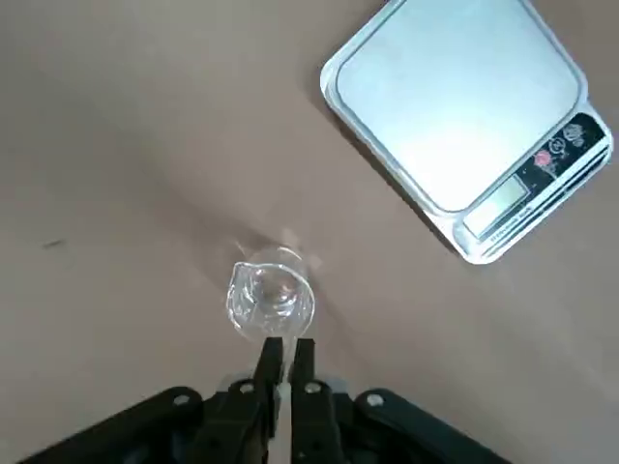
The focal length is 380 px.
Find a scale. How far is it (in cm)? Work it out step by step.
Location: (465, 96)
Edges: (392, 175), (552, 34)
Apparent size = √((552 − 392)² + (175 − 34)²) = 213 px
Actual size ≈ 14.6 cm
Depth = focal length × actual size ÷ apparent size = 380 × 14.6 ÷ 213 = 26.0 cm
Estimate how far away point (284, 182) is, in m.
0.306
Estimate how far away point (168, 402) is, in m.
0.101
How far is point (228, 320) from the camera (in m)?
0.327
